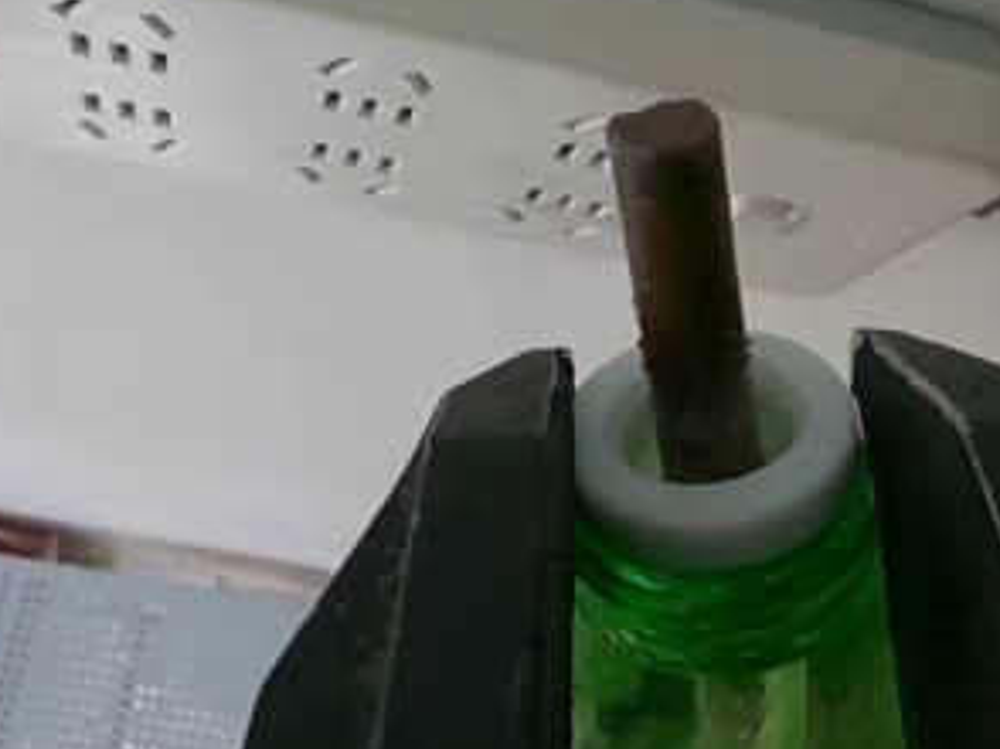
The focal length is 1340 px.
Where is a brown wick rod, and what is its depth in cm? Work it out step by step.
Location: (678, 253)
Edges: (659, 105), (720, 481)
Size in the image = sqrt((720 - 659)^2 + (481 - 105)^2) = 381 px
Physical size: about 2.6 cm
Distance = focal length * physical size / size in the image = 1340 * 2.6 / 381 = 9.1 cm
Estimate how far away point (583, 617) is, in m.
0.093
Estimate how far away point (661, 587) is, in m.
0.088
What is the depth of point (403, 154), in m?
0.252
